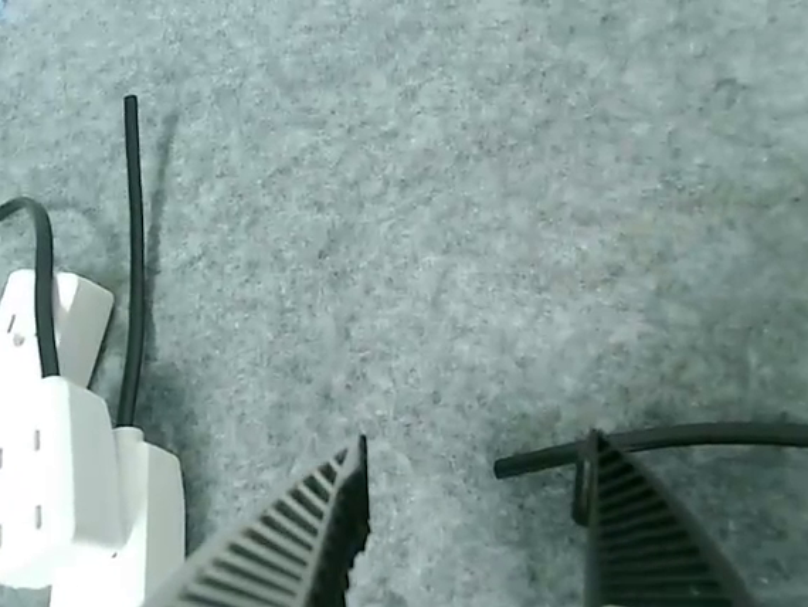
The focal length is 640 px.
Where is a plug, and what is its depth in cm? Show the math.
Position in the image: (53, 497)
Edges: (55, 376), (55, 576)
Span in pixels = 576 - 376 = 200 px
True span ≈ 5.3 cm
Depth = focal length * true span / span in pixels = 640 * 5.3 / 200 = 17.0 cm
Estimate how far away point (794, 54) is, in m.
0.19
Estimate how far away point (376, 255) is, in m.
0.21
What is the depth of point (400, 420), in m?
0.19
